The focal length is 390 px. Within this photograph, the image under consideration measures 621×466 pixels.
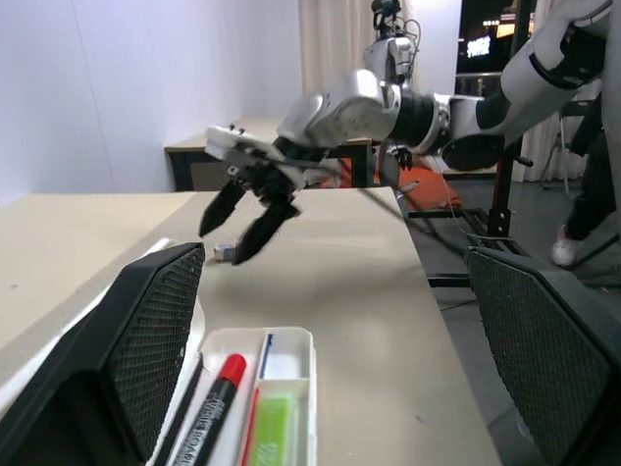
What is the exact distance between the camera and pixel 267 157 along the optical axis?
389mm

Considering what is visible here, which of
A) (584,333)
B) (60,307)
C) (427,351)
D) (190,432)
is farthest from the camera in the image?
(60,307)

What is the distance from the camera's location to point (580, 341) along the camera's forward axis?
0.062 metres

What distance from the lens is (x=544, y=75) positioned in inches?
13.68

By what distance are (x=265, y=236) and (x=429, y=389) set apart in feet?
0.692

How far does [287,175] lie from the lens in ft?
1.313

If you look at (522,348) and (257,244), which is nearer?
(522,348)

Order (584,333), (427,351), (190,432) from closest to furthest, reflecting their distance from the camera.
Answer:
(584,333) → (190,432) → (427,351)

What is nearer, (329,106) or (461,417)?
(461,417)

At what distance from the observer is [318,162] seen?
0.420 metres

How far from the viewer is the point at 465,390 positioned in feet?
0.908

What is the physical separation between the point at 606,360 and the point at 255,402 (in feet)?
0.761

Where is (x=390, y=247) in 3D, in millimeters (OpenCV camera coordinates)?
(108, 20, 522)

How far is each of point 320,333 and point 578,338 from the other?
11.62 inches

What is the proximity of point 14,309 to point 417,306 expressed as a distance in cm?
43.1

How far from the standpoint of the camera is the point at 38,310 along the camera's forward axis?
0.413m

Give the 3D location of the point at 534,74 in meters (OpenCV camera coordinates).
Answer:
(0.206, -0.147, 0.354)

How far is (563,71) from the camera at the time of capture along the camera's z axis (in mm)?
338

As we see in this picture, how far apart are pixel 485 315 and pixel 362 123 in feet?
1.064

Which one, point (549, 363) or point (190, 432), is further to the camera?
point (190, 432)

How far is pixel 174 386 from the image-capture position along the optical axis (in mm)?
81

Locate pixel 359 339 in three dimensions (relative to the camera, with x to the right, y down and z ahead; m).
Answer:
(0.043, 0.093, 0.337)

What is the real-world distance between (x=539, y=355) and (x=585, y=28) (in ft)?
1.180
